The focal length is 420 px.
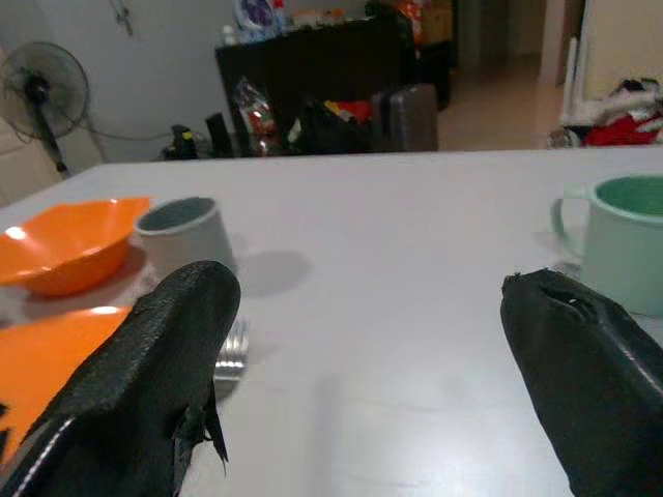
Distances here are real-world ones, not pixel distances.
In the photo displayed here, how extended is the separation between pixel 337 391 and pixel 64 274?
30.8 centimetres

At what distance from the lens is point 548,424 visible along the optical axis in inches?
3.24

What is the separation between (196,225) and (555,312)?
0.34 m

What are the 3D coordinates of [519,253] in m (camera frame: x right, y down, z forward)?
(0.170, 0.003, 0.384)

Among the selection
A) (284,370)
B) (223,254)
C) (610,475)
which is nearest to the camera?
(610,475)

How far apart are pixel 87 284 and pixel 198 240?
0.518 ft

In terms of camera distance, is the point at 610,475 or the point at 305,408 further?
the point at 305,408

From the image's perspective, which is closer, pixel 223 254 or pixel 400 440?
pixel 400 440

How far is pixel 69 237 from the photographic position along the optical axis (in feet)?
1.69

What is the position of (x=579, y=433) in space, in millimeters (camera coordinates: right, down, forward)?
(43, 32, 72)

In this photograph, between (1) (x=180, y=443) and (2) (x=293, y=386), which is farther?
(2) (x=293, y=386)

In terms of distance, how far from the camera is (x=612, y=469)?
65 millimetres

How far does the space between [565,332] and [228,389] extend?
10.53 inches

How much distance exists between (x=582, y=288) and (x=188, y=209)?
0.40 metres

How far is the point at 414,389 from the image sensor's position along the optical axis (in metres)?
0.27

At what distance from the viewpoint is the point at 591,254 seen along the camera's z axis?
0.987ft

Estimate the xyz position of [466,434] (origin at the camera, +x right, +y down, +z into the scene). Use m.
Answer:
(0.076, 0.106, 0.240)

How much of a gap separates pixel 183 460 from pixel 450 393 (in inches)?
8.89

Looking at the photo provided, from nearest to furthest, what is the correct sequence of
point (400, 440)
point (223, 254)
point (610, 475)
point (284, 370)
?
point (610, 475) < point (400, 440) < point (284, 370) < point (223, 254)

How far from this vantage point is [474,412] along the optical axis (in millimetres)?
251

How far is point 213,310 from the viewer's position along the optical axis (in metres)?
0.09

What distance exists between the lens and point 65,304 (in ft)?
1.42

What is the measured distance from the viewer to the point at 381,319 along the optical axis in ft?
1.11
